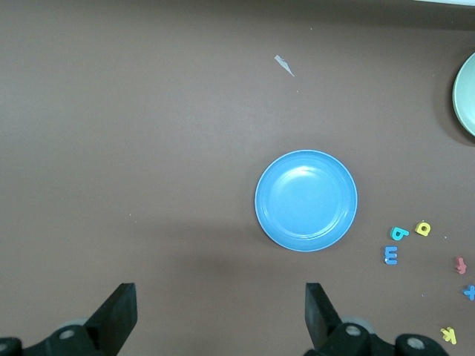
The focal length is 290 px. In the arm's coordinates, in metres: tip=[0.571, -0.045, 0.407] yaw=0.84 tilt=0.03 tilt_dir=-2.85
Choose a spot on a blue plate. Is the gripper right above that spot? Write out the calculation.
Blue plate: pixel (306, 192)
Spot straight below the gripper: (239, 197)
Gap right in the image ≈ 0.131 m
Gap up in the image ≈ 0.008 m
Image right, in the arm's axes = (cos(yaw), sin(yaw)) = (cos(0.84), sin(0.84)) = (0.667, 0.745)
Image up, in the arm's axes = (-sin(yaw), cos(yaw)) = (-0.745, 0.667)
Move = gap right × image right + gap up × image up = 0.131 × (0.667, 0.745) + 0.008 × (-0.745, 0.667) = (0.081, 0.103) m
New position = tip + move = (0.571, -0.045) + (0.081, 0.103) = (0.652, 0.058) m
Length of the move = √(0.081² + 0.103²) = 0.131 m
Lined up (within 0.02 m)? 0.131 ≥ 0.02, so no
